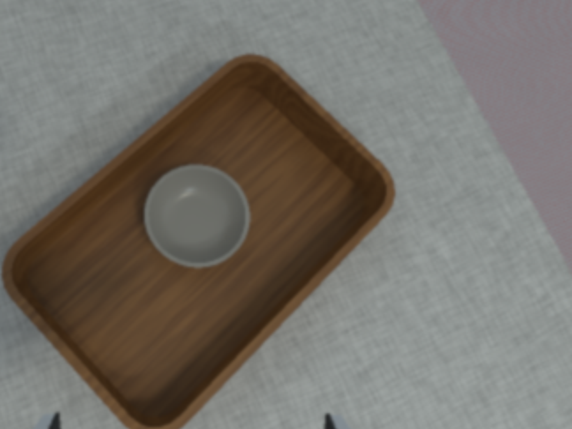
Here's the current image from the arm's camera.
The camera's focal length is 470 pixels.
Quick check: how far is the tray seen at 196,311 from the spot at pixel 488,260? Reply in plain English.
It's about 24.5cm.
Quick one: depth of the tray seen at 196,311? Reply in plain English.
Maybe 35.1cm.
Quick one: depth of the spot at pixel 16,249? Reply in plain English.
About 29.1cm.
